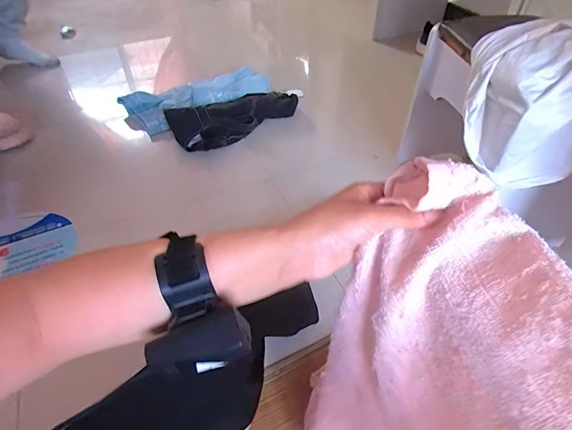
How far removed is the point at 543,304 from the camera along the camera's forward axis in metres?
0.214

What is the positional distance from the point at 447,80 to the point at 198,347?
86.4 cm

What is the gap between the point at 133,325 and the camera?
0.893 ft

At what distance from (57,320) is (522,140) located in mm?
662

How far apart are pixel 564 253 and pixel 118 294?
100.8 cm

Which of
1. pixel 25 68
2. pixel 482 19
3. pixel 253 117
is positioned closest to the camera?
pixel 482 19

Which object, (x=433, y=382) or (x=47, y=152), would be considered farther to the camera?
(x=47, y=152)

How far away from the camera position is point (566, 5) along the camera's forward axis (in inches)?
36.18

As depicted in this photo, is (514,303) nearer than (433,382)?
Yes

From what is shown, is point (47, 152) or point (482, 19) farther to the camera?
point (47, 152)

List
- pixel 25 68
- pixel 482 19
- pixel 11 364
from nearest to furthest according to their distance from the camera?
pixel 11 364 → pixel 482 19 → pixel 25 68

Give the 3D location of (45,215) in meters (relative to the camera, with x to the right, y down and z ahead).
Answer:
(-0.585, 0.002, 0.902)

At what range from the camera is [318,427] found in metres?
0.443

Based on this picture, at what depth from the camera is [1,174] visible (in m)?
1.055

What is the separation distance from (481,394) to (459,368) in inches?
0.79

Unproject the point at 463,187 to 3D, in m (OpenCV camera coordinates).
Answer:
(0.126, -0.019, 0.261)

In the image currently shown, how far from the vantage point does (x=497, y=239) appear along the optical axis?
9.92 inches

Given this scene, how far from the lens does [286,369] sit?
2.096 ft

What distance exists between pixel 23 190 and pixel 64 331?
3.591 ft

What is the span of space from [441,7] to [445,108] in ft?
3.756

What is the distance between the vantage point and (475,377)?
25.2 cm

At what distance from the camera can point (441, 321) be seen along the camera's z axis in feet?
0.897

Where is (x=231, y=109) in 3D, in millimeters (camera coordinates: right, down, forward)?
(-172, -330, 1162)
